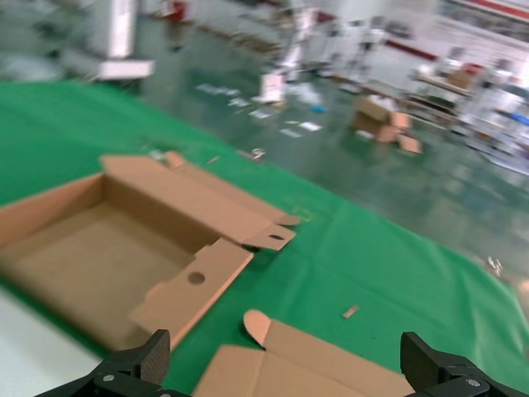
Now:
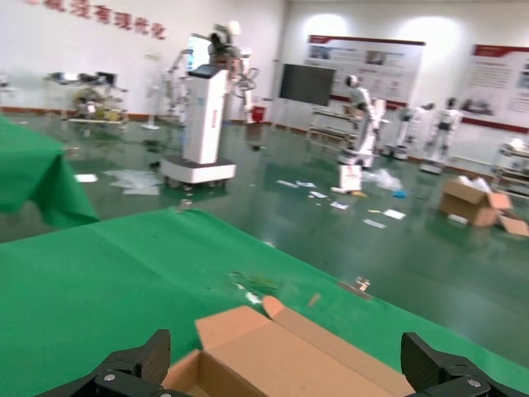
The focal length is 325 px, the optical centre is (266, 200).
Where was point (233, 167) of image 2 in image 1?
[148, 64]
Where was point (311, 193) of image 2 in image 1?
[231, 102]
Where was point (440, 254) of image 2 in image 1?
[344, 163]
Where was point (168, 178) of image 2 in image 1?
[70, 71]
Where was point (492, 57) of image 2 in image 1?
out of view
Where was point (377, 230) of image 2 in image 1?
[292, 139]
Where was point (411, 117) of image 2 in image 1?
[337, 32]
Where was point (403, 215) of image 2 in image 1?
[318, 128]
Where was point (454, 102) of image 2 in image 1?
[379, 22]
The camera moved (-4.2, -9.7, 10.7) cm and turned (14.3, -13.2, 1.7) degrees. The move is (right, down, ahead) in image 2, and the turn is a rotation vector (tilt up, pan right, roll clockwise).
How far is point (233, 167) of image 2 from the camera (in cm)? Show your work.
Same point in image 1: (148, 64)
Lens distortion: small
With the camera's turn undone = (148, 64) rotated by (-14.3, 13.2, -1.7) degrees = (230, 159)
Parallax in y = 159 - 167 = -8 px, too small to triangulate
Estimated depth ≈ 333.5 cm
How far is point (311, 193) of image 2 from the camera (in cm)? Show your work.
Same point in image 1: (231, 102)
Lens distortion: small
With the camera's turn undone = (231, 102) rotated by (-14.3, 13.2, -1.7) degrees = (305, 186)
Parallax in y = 186 - 193 = -7 px, too small to triangulate
Estimated depth ≈ 368.7 cm
